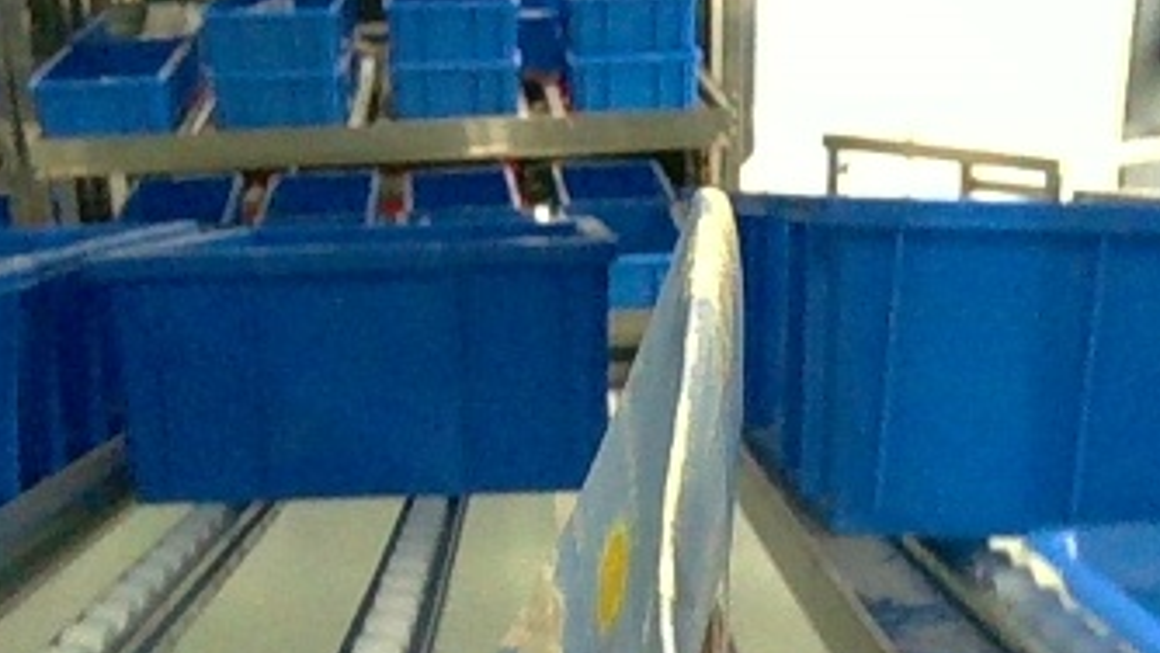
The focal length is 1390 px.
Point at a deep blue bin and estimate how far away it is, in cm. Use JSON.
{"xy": [303, 362], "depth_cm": 86.4}
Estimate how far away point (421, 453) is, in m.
0.882
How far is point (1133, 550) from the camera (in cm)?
64.2
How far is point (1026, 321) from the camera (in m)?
0.637
